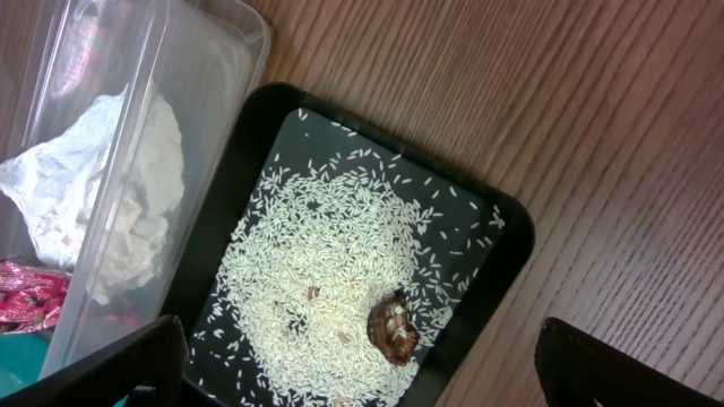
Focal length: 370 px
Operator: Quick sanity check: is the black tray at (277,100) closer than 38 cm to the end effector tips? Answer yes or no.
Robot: yes
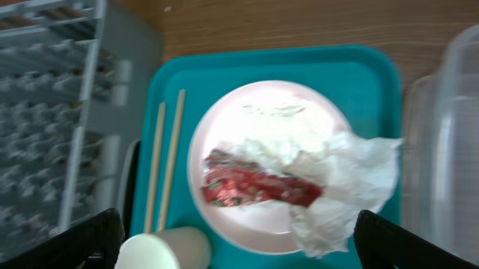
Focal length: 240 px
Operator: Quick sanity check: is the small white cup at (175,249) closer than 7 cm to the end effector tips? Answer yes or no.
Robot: no
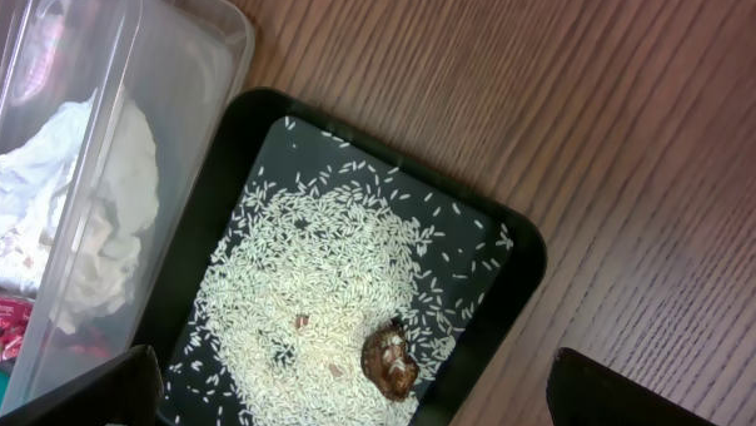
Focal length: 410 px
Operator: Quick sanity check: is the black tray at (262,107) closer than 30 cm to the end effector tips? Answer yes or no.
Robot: yes
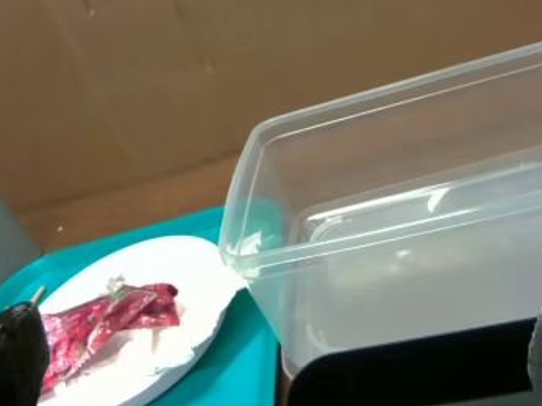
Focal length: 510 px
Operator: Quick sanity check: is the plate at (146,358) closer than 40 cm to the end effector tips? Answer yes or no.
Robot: yes
